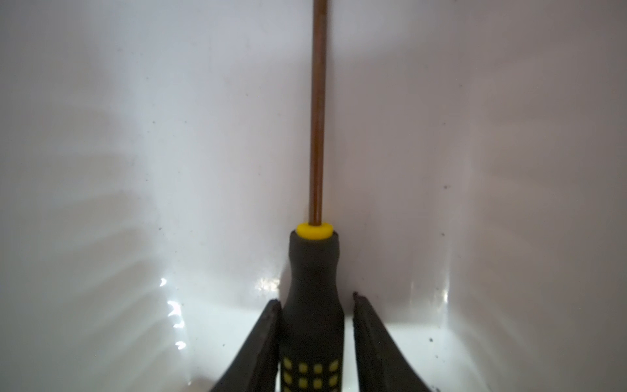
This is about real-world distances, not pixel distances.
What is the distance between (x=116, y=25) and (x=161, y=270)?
0.303ft

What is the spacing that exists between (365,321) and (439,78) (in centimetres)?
8.4

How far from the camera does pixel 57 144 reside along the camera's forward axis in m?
0.07

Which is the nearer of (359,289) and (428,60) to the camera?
(428,60)

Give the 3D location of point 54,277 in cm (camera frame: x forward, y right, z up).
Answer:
(7.2, -8.5, -2.5)

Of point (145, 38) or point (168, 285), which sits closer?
point (145, 38)

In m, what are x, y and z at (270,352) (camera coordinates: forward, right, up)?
(0.077, -0.015, -0.052)

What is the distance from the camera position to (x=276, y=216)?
0.09m

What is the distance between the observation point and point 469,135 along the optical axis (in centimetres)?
7.6

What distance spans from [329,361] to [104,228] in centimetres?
9.6

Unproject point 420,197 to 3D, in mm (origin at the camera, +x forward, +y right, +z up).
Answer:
(85, 42, -1)

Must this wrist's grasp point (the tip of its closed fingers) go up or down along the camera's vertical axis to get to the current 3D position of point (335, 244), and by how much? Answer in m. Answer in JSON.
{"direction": "up", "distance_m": 0.033}

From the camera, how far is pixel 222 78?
82 millimetres

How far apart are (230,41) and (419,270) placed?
0.365 feet

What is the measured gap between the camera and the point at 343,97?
80 mm

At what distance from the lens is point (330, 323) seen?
8.2 cm

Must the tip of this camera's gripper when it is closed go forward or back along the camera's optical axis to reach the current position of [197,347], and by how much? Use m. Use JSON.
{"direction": "forward", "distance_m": 0.019}

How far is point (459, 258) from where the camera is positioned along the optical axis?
0.09 m

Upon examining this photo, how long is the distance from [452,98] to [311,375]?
0.342ft

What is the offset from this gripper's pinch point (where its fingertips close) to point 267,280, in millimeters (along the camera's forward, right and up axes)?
(5, -21, 14)

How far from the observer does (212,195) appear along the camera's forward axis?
92 millimetres

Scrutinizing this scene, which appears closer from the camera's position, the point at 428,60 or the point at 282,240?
the point at 428,60

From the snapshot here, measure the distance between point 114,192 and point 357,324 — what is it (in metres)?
0.11

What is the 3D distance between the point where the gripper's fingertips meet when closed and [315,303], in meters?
0.02

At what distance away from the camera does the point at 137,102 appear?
0.279 feet
